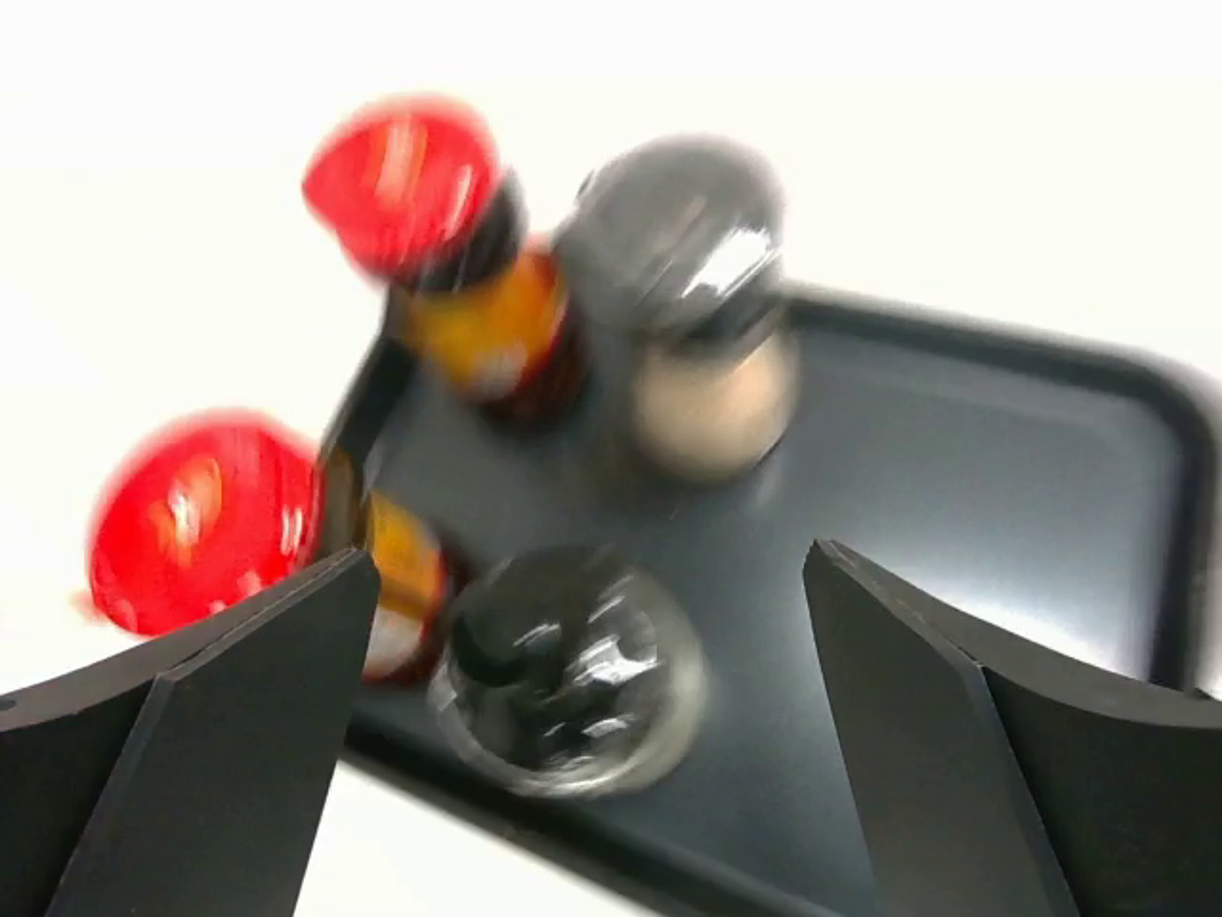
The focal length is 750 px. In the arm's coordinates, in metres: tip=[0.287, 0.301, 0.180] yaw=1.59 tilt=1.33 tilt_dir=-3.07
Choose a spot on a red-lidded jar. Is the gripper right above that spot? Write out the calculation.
Red-lidded jar: pixel (417, 199)
Where the gripper would land: (633, 617)
Error right in the image ≈ -0.057 m
Error up in the image ≈ 0.123 m
Image right, in the arm's axes = (cos(yaw), sin(yaw)) = (cos(1.59), sin(1.59)) = (-0.019, 1.000)
Image up, in the arm's axes = (-sin(yaw), cos(yaw)) = (-1.000, -0.019)
Move = error right × image right + error up × image up = -0.057 × (-0.019, 1.000) + 0.123 × (-1.000, -0.019) = (-0.122, -0.059) m
Target = tip + move = (0.287, 0.301) + (-0.122, -0.059) = (0.165, 0.242) m
Distance to move = √((-0.122)² + (-0.059)²) = 0.136 m
Lined up (within 0.02 m)? 0.136 ≥ 0.02, so no
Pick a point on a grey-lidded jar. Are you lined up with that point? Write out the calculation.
Grey-lidded jar: pixel (669, 243)
Where the gripper would land: (633, 617)
Error right in the image ≈ 0.018 m
Error up in the image ≈ 0.095 m
Image right, in the arm's axes = (cos(yaw), sin(yaw)) = (cos(1.59), sin(1.59)) = (-0.019, 1.000)
Image up, in the arm's axes = (-sin(yaw), cos(yaw)) = (-1.000, -0.019)
Move = error right × image right + error up × image up = 0.018 × (-0.019, 1.000) + 0.095 × (-1.000, -0.019) = (-0.095, 0.016) m
Target = tip + move = (0.287, 0.301) + (-0.095, 0.016) = (0.192, 0.317) m
Distance to move = √((-0.095)² + 0.016²) = 0.096 m
Lined up (within 0.02 m)? 0.096 ≥ 0.02, so no
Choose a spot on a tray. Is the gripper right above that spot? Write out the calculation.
Tray: pixel (1024, 478)
Where the gripper would land: (633, 617)
Error right in the image ≈ 0.135 m
Error up in the image ≈ 0.071 m
Image right, in the arm's axes = (cos(yaw), sin(yaw)) = (cos(1.59), sin(1.59)) = (-0.019, 1.000)
Image up, in the arm's axes = (-sin(yaw), cos(yaw)) = (-1.000, -0.019)
Move = error right × image right + error up × image up = 0.135 × (-0.019, 1.000) + 0.071 × (-1.000, -0.019) = (-0.074, 0.134) m
Target = tip + move = (0.287, 0.301) + (-0.074, 0.134) = (0.213, 0.435) m
Distance to move = √((-0.074)² + 0.134²) = 0.153 m
Lined up (within 0.02 m)? 0.153 ≥ 0.02, so no
